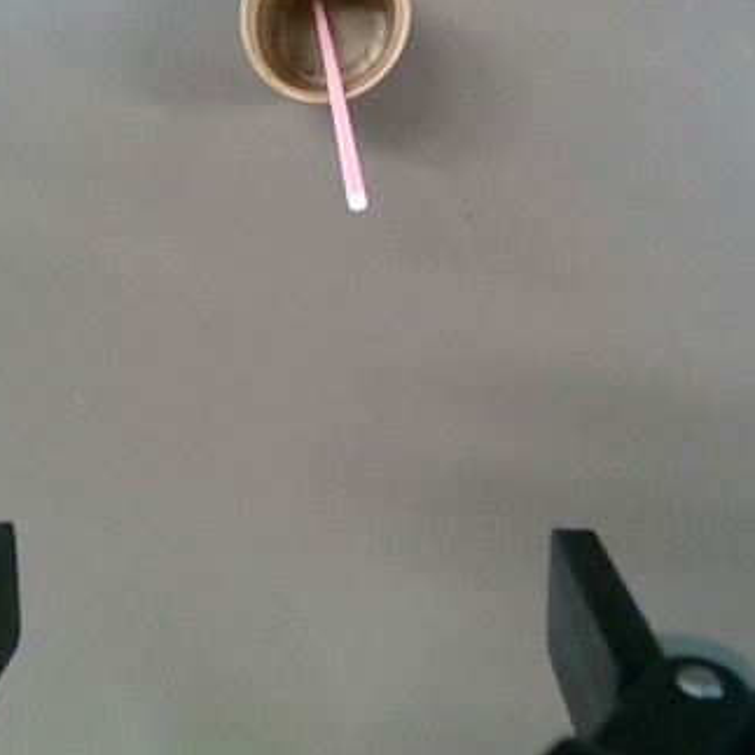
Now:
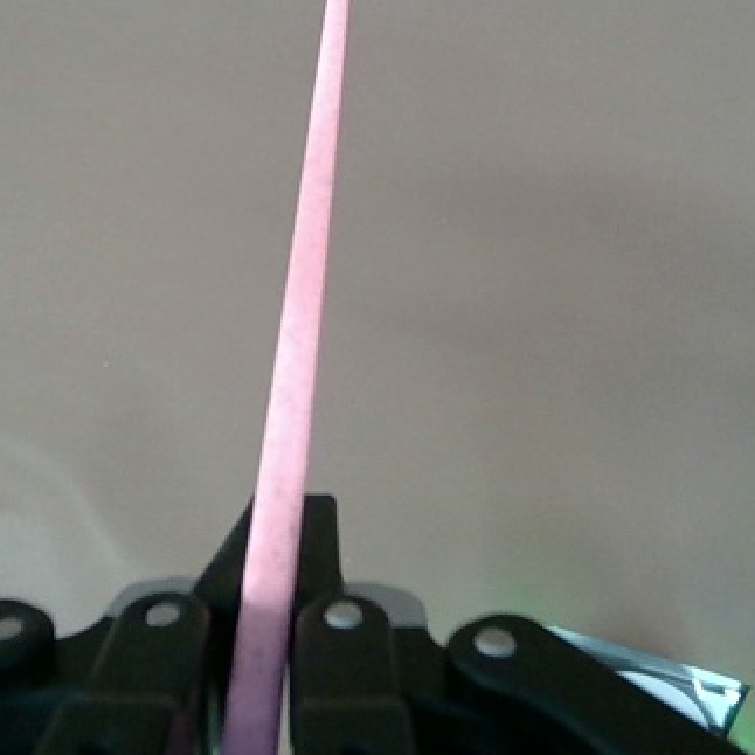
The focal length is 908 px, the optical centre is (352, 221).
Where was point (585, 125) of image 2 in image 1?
[206, 300]
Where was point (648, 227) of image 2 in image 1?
[277, 398]
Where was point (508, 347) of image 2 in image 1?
[155, 526]
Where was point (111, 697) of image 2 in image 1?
on the gripper
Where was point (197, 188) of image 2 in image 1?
out of view
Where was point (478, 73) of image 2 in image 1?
[100, 254]
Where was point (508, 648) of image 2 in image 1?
on the gripper
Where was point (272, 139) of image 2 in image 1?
out of view
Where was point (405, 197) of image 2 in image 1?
[40, 376]
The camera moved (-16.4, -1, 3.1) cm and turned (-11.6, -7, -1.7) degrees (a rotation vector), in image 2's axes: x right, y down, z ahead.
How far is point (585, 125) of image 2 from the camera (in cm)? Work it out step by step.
Match in image 1: (206, 300)
Lens distortion: small
Corrected for the turn = (206, 300) rotated by (11.6, 7, 1.7) degrees = (319, 113)
Disparity in x = 319 - 585 = -266 px
Pixels from centre = 319 - 352 = -33 px
Depth = (focal length * move right - pixels from centre * move ahead) / disparity = (908 * (-16.4) - (-33) * 3.1) / (-266) = (-14891.2 - (-102.3)) / (-266) = -14788.9 / (-266) = 55.6 cm
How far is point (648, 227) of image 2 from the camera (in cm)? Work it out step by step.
Match in image 1: (277, 398)
Lens distortion: small
Corrected for the turn = (277, 398) rotated by (11.6, 7, 1.7) degrees = (386, 211)
Disparity in x = 386 - 648 = -262 px
Pixels from centre = 386 - 352 = 34 px
Depth = (focal length * move right - pixels from centre * move ahead) / disparity = (908 * (-16.4) - 34 * 3.1) / (-262) = (-14891.2 - 105.4) / (-262) = -14996.6 / (-262) = 57.2 cm
